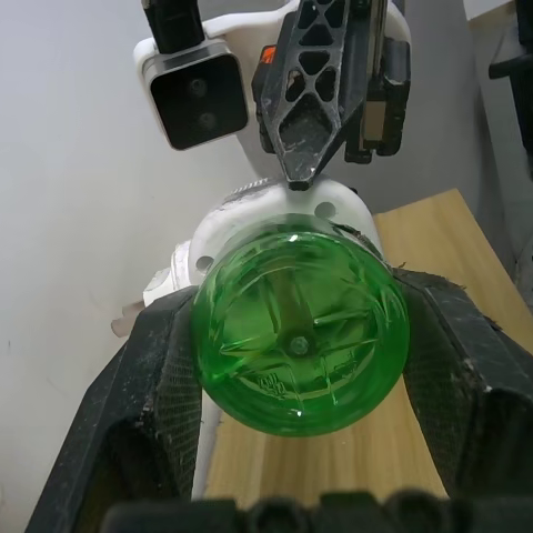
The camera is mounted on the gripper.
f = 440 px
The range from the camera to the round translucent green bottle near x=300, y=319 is 9 cm.
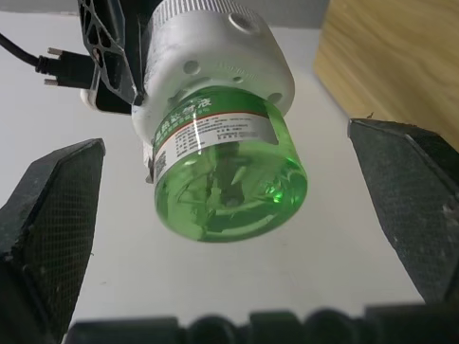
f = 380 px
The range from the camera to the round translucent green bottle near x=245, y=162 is 11 cm.
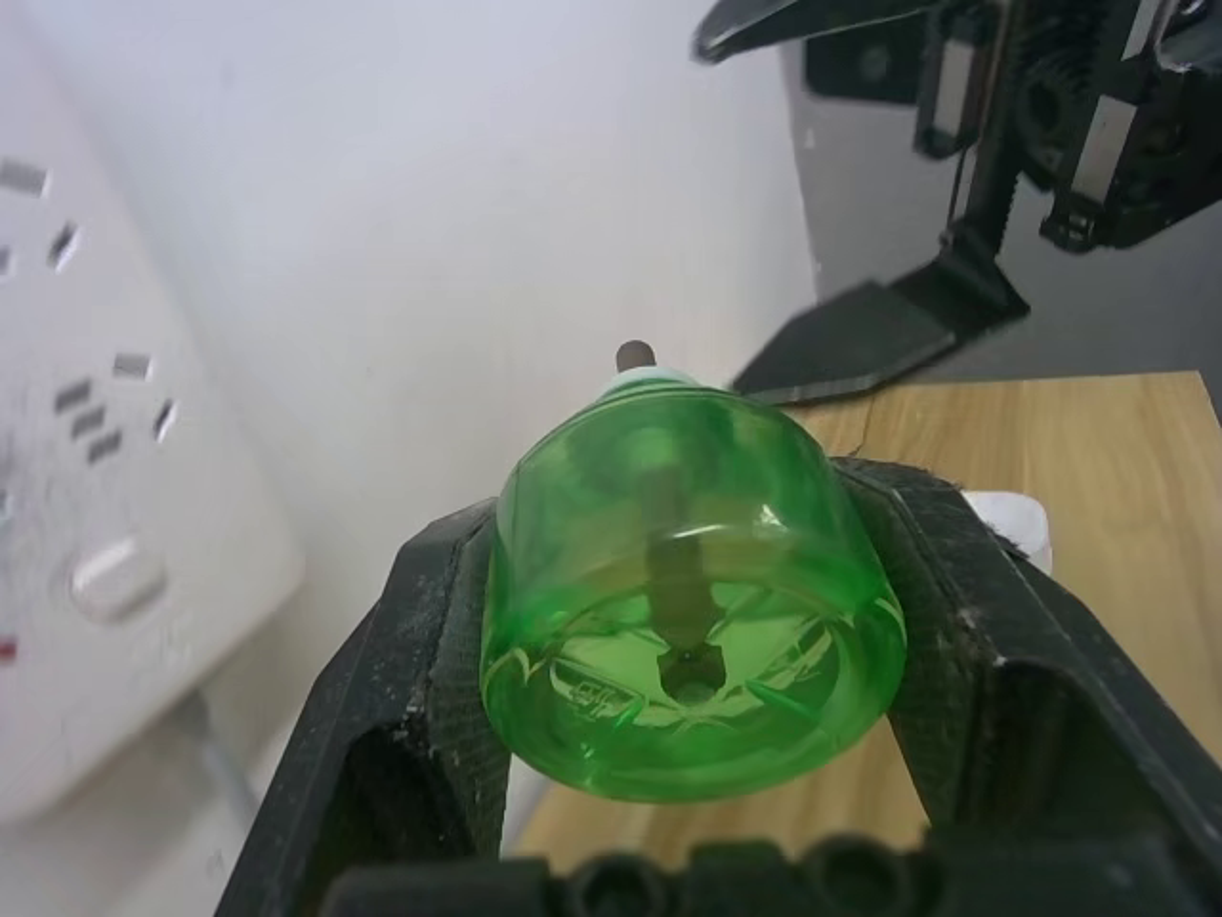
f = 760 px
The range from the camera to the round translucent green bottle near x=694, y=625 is 7 cm.
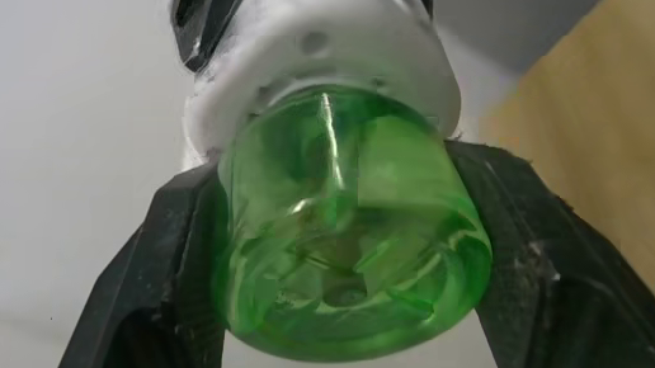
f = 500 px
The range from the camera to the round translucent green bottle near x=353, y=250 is 8 cm.
